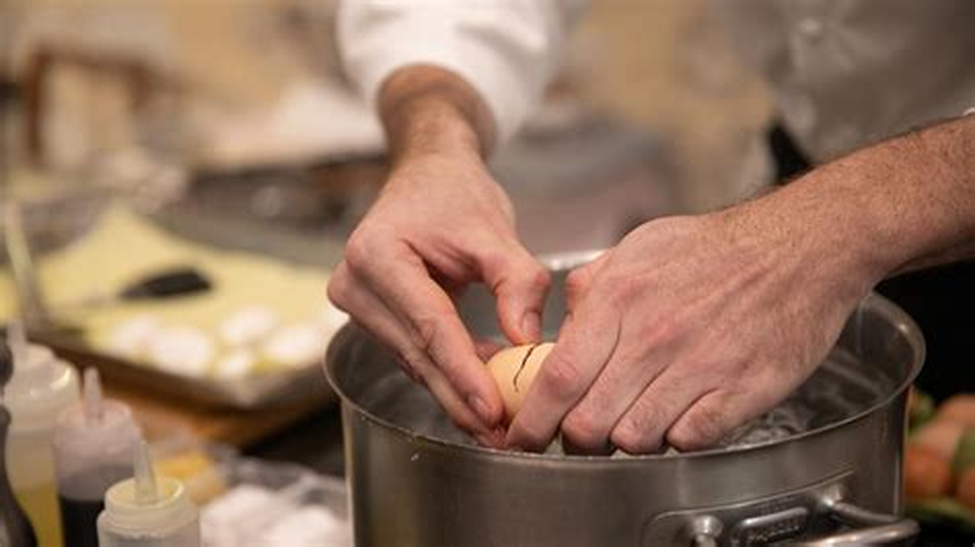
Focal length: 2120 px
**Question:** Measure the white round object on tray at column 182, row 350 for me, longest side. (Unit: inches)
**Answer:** 2.1

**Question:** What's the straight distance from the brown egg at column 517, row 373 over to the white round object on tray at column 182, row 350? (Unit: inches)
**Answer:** 26.3

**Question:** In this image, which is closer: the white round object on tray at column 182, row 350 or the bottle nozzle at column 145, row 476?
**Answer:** bottle nozzle

